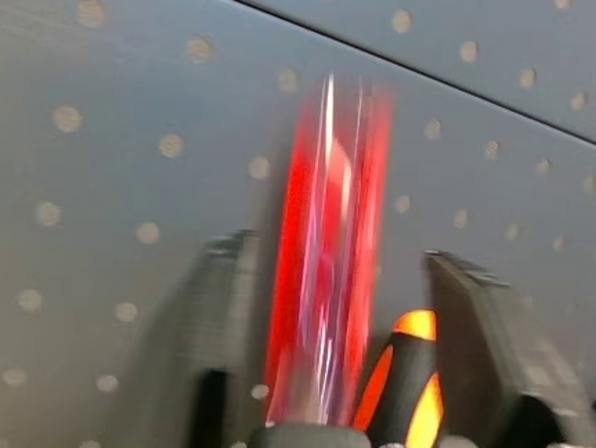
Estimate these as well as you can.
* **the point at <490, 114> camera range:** 16.7 cm
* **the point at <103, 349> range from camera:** 15.2 cm
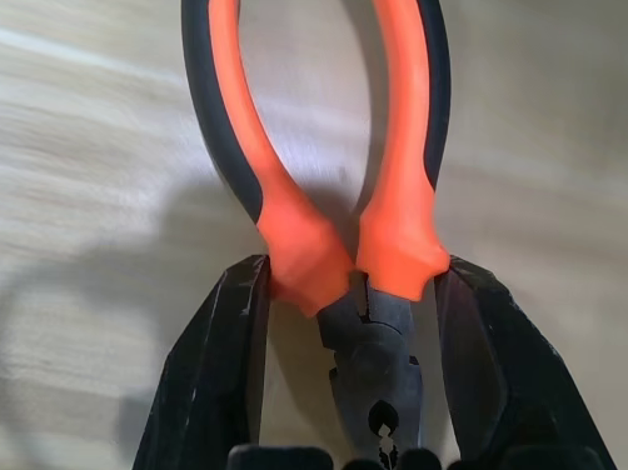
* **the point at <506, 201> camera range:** 13.9 cm
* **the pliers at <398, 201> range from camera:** 11.0 cm
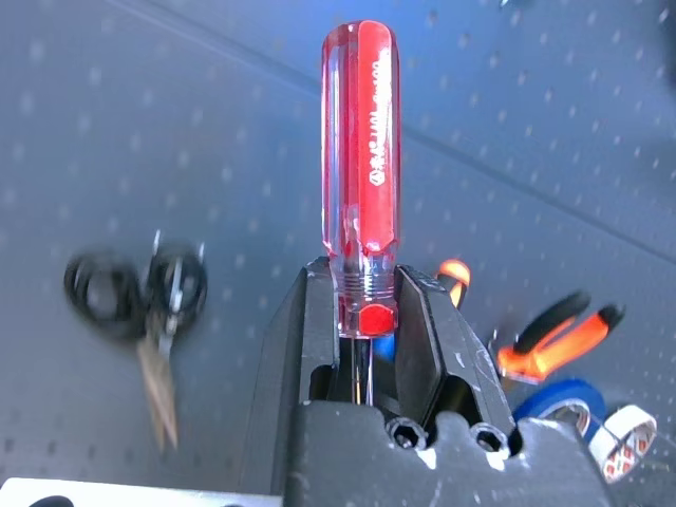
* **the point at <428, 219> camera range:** 27.5 cm
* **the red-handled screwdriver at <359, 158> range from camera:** 10.9 cm
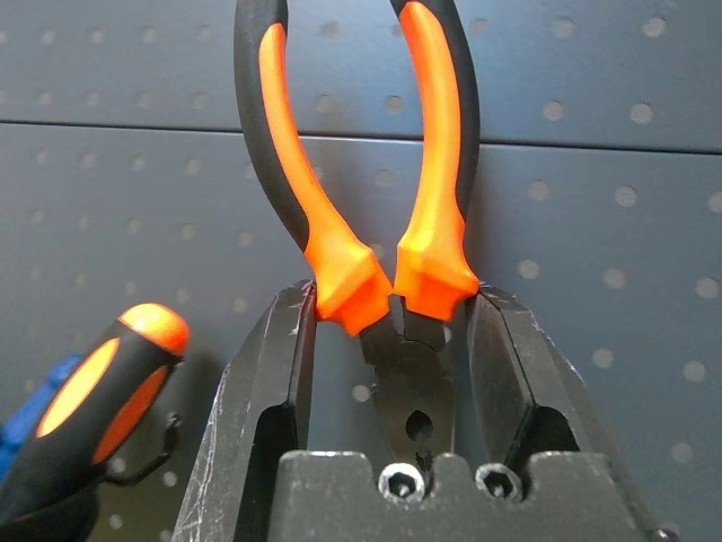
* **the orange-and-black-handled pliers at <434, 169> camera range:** 9.5 cm
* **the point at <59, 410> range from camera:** 12.7 cm
